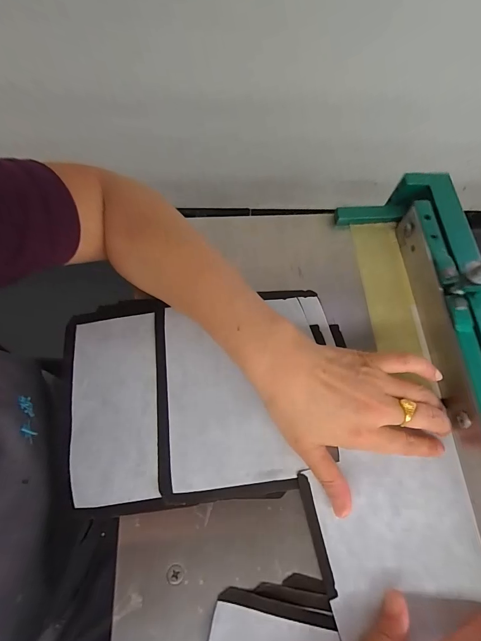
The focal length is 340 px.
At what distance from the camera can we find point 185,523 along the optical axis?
0.249 m

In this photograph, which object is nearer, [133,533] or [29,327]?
[133,533]

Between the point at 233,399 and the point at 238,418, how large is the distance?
0.016 m

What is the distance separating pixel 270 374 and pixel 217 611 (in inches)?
6.50

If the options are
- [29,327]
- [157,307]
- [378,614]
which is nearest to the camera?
[378,614]

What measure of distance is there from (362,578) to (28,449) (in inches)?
10.19

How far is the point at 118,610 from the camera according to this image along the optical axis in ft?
0.759

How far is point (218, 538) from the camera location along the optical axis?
9.75 inches

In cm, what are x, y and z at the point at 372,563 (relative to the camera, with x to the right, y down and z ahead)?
(9.4, 17.4, 24.2)

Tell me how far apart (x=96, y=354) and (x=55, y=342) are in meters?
0.244

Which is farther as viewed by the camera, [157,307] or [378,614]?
[157,307]

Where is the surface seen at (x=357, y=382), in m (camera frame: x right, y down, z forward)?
(0.084, 0.045, 0.242)

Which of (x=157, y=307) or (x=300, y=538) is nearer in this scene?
(x=300, y=538)

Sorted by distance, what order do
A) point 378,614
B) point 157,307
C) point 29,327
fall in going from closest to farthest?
1. point 378,614
2. point 157,307
3. point 29,327

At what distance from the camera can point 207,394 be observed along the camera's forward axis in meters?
0.279

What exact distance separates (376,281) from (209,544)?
271mm

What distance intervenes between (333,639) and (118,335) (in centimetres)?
27.6

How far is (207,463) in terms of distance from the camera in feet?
0.858

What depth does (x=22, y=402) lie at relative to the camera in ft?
0.864

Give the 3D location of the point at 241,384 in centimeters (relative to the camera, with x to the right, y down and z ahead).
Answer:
(0.0, 5.3, 28.0)

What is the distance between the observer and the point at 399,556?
0.242 meters

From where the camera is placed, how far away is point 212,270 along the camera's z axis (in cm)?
25.8

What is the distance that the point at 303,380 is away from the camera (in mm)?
240
